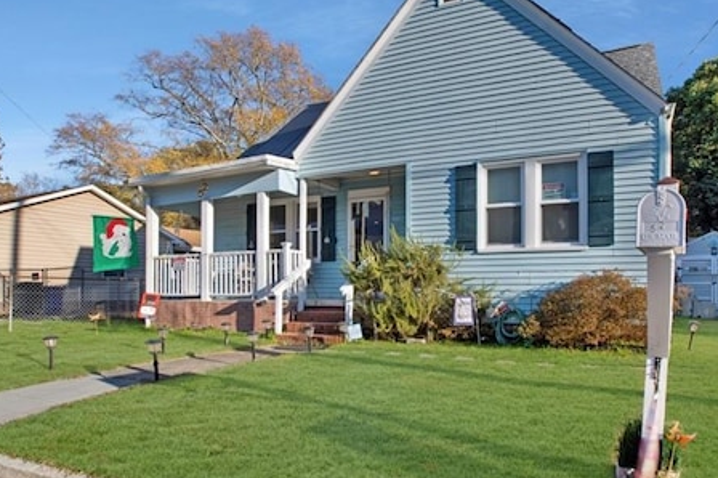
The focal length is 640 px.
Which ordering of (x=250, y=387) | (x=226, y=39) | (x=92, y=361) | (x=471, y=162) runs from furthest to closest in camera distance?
(x=226, y=39)
(x=471, y=162)
(x=92, y=361)
(x=250, y=387)

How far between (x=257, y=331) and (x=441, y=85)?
599 cm

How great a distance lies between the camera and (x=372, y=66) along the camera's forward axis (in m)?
13.4

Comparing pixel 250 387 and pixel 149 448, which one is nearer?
pixel 149 448

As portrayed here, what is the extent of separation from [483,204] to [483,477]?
8193 millimetres

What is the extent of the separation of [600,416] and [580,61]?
7.39m

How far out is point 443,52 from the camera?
12473 mm

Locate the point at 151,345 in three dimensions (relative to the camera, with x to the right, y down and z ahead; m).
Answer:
(-2.43, 1.25, 7.75)

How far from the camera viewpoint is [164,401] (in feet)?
21.8

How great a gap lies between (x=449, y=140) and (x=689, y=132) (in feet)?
59.0

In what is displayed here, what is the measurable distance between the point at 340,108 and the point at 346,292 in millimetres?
4302

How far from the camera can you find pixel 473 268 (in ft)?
38.6

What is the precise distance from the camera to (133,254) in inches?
861

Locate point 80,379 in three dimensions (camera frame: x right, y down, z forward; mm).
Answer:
(-3444, 1740, 8256)

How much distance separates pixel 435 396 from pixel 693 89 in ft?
80.9

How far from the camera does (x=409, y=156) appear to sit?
12.7 m

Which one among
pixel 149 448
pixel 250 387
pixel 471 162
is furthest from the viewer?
pixel 471 162

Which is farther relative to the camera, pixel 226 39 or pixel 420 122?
pixel 226 39

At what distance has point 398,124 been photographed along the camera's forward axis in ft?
42.5

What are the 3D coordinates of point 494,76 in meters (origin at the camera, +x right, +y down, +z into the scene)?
(2.54, -3.04, 11.81)

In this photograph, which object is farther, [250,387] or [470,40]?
[470,40]

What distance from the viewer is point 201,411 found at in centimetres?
614

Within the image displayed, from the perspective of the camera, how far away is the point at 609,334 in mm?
9521
